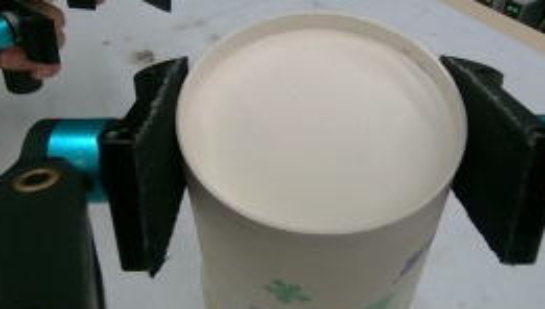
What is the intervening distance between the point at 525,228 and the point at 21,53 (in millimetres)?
296

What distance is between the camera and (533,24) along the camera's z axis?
5.233 ft

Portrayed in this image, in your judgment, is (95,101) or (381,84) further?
(95,101)

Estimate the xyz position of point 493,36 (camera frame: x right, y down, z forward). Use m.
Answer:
(0.231, -0.123, 0.462)

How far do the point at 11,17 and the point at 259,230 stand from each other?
0.18 meters

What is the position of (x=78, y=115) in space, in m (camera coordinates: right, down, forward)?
(-0.161, -0.032, 0.377)

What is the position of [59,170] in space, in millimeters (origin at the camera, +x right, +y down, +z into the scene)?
(-33, 2, 71)

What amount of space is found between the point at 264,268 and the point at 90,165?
0.04 m

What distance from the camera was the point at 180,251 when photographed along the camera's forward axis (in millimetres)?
284

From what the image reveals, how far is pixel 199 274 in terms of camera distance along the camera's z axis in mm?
273

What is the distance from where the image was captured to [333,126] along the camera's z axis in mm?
85

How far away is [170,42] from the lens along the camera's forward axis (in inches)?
18.01

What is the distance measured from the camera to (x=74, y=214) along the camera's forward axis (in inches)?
2.49

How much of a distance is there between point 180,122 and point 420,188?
45 millimetres

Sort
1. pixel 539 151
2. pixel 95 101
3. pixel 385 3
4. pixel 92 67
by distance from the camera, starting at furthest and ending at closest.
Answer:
pixel 385 3, pixel 92 67, pixel 95 101, pixel 539 151

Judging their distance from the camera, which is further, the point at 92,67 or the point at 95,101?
the point at 92,67

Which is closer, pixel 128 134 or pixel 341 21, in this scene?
pixel 128 134

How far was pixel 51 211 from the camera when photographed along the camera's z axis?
0.205 ft

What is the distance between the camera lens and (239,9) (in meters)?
0.51

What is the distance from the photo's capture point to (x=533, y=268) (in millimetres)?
273

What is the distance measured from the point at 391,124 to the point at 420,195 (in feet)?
0.05

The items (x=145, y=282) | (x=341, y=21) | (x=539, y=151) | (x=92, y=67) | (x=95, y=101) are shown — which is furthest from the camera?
(x=92, y=67)
